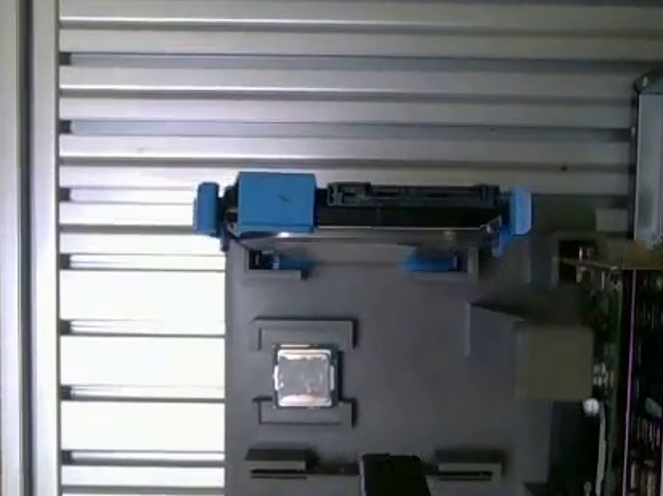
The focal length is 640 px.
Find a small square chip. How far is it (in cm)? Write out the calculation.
Position in the image: (305, 376)
Edge pixels: (273, 378), (336, 378)
Span in the image = 336 − 273 = 63 px
Physical span ≈ 3.5 cm
Distance = focal length × physical span / span in the image = 640 × 3.5 / 63 = 35.6 cm
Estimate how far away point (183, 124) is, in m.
0.372
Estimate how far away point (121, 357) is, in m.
0.378
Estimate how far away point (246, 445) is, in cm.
37.2
